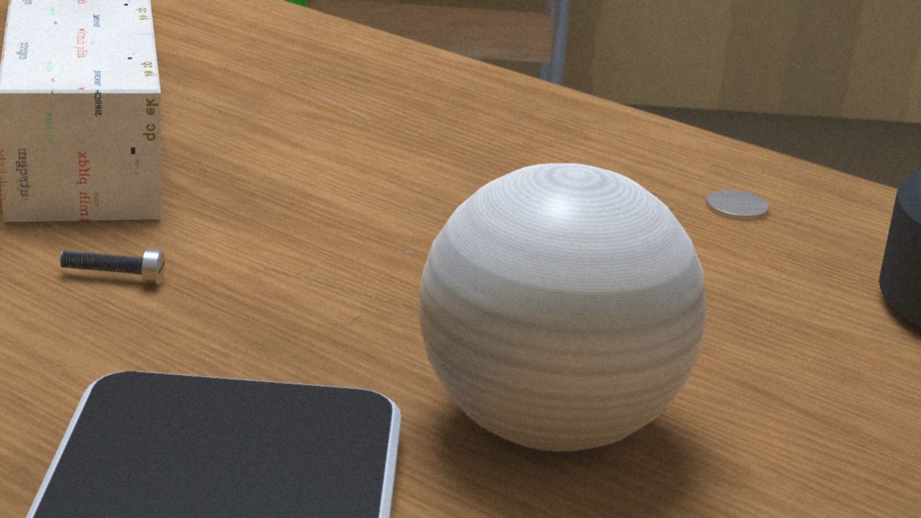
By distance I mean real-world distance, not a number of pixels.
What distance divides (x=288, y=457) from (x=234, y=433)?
0.015 meters

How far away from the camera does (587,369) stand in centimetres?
34.3

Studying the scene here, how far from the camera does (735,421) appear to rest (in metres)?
0.397

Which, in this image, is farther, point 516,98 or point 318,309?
point 516,98

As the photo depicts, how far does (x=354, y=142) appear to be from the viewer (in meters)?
0.540

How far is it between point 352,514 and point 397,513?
18 millimetres

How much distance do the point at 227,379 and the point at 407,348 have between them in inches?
2.16

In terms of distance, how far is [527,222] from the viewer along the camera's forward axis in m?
0.348

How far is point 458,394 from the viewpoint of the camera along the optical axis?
361mm

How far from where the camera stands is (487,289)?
1.136 feet

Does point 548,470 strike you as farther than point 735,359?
No

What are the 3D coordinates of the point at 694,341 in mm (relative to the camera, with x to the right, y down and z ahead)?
(51, 18, 359)

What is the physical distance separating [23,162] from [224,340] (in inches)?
3.55

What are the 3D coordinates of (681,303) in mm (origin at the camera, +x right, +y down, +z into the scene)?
(47, 10, 352)

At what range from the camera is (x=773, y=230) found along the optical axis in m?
0.501

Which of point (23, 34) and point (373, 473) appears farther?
point (23, 34)

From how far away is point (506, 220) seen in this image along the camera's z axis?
0.350m
